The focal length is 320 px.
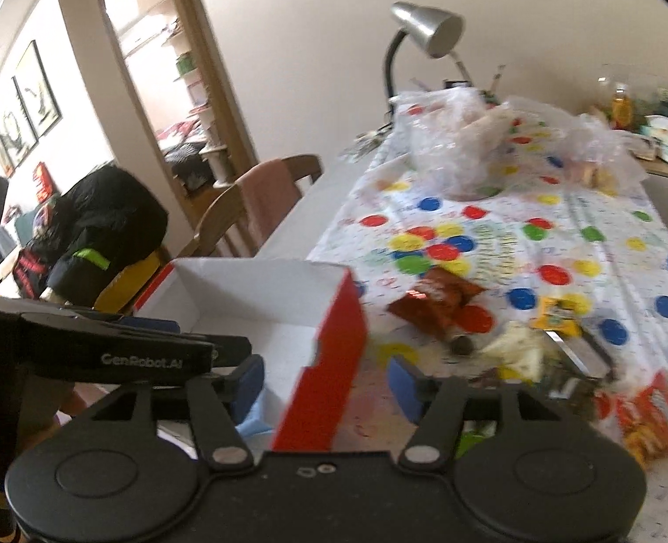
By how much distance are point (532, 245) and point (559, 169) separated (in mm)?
326

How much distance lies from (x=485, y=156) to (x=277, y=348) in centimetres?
46.3

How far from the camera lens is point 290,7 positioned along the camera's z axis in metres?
0.821

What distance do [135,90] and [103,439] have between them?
90.62 inches

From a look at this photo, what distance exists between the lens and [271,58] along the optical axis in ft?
3.201

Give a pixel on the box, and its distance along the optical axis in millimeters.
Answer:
(335, 337), 298 millimeters

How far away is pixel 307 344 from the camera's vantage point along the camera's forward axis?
40.1cm

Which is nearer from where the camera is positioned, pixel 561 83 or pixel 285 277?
pixel 285 277

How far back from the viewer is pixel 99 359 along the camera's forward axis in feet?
0.313

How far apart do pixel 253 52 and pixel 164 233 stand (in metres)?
1.261

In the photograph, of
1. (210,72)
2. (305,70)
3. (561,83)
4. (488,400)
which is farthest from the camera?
(210,72)

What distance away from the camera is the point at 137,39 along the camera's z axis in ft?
8.424

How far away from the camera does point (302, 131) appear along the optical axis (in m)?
1.140

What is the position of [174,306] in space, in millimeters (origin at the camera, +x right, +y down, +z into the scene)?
(-235, 51, 440)

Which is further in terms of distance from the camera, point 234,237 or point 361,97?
point 361,97

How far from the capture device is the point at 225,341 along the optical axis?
0.587ft

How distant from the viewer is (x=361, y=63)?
0.900 metres

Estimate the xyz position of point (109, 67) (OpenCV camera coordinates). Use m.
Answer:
(-1.355, -1.266, 1.344)
